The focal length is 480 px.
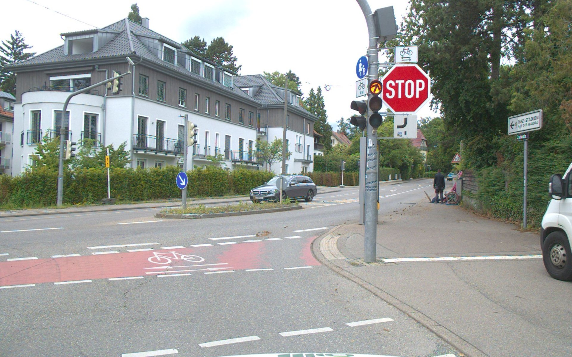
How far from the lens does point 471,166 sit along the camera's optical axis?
20012mm

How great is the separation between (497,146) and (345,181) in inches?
1775

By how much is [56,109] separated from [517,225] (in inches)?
1238

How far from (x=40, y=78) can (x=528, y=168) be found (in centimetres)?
3747

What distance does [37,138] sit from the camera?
114 feet

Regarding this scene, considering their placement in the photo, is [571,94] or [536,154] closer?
[571,94]

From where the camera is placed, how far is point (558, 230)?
776 cm

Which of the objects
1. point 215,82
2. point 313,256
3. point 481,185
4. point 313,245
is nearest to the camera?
point 313,256

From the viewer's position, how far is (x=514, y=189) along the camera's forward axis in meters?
15.5

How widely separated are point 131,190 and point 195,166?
29.7ft

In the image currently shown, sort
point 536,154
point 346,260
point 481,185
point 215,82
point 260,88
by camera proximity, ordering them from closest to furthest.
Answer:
1. point 346,260
2. point 536,154
3. point 481,185
4. point 215,82
5. point 260,88

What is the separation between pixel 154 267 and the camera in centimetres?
798

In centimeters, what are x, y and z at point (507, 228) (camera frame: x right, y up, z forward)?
(612, -143, 1355)

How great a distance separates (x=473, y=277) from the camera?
753 centimetres

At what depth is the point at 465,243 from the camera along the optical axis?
11.1 m

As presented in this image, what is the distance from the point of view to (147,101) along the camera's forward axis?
1440 inches

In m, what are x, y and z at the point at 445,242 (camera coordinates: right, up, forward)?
(3.62, -1.49, 11.27)

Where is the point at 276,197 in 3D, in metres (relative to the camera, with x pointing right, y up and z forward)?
(-0.72, -1.09, 25.15)

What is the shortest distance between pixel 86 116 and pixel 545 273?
33.8 m

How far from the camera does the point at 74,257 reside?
8865 millimetres

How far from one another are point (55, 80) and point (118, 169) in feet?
49.6

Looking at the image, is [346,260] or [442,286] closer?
[442,286]
